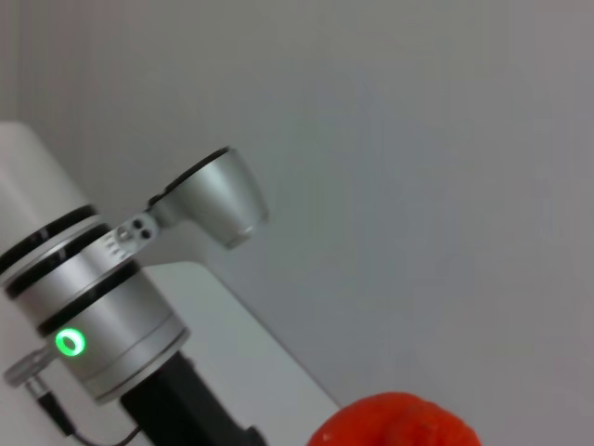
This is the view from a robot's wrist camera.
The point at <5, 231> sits 31.6cm from the camera.
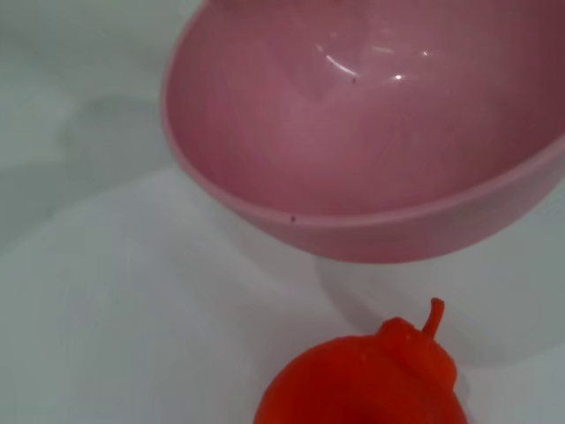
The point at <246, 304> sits 30.2cm from the camera.
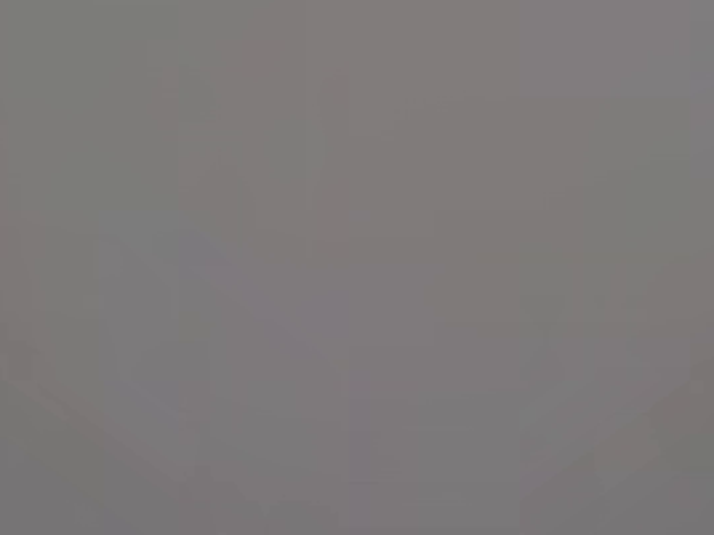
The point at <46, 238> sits 47.3cm from the camera.
